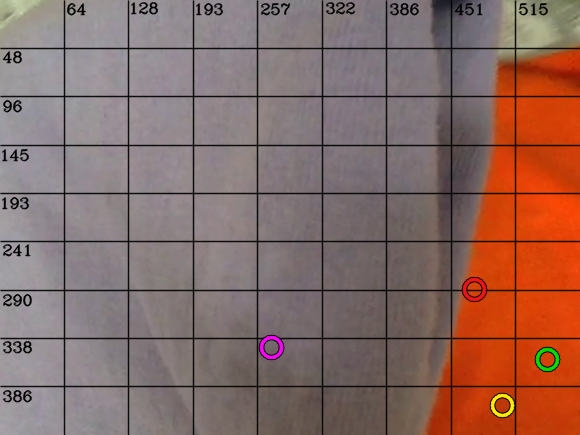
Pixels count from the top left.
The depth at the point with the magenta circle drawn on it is 0.08 meters.
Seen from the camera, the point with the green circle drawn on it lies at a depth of 0.27 meters.
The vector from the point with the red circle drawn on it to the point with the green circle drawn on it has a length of 0.04 meters.
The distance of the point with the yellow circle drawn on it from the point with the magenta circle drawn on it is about 0.21 meters.
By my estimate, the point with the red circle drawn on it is 0.27 meters from the camera.
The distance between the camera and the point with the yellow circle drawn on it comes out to 0.25 meters.
